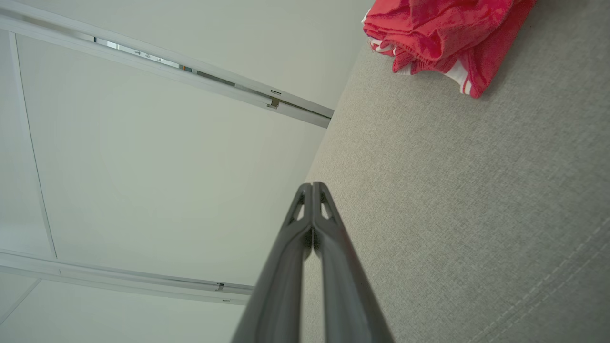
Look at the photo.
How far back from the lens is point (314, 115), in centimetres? 84.1 centimetres
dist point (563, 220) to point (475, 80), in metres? 0.109 metres
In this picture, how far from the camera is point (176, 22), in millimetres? 653 millimetres
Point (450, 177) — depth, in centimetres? 19.7 centimetres
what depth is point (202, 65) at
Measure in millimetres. 719 millimetres
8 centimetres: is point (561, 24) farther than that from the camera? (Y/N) Y
